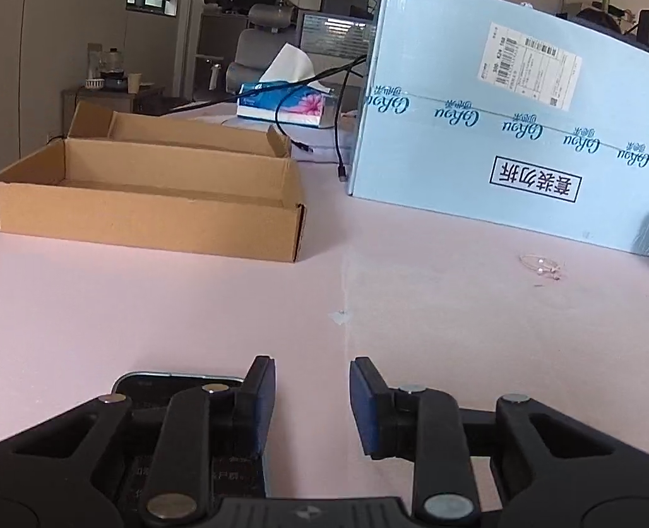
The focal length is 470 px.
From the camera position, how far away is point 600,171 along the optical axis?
0.546 meters

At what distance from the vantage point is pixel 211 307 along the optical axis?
0.314m

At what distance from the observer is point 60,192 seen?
1.109 feet

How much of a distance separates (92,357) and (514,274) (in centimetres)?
38.6

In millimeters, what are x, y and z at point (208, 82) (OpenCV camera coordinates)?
(-933, -1472, 3561)

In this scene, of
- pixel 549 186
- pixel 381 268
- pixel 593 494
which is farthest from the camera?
pixel 549 186

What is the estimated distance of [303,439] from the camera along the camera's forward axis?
22.2 centimetres

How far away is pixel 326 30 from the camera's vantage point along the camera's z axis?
2695 millimetres

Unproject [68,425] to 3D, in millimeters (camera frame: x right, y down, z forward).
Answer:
(-50, 32, 79)

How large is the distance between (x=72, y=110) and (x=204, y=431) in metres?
2.514

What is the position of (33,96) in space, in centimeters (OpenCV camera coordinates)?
(-136.4, -78.5, 181.5)

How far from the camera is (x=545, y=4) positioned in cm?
356.4

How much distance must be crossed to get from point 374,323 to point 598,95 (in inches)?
17.40

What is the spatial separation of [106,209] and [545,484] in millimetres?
364

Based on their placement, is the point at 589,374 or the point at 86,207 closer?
the point at 589,374

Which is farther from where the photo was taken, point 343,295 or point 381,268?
point 381,268

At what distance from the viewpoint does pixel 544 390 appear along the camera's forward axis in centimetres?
28.3

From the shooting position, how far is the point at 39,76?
1.825 m

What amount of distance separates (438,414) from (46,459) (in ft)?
0.243

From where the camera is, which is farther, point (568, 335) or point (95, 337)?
point (568, 335)

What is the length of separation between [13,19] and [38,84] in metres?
0.404

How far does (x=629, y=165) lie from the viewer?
0.537m

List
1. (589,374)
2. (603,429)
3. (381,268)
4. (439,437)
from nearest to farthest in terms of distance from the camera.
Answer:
(439,437) < (603,429) < (589,374) < (381,268)
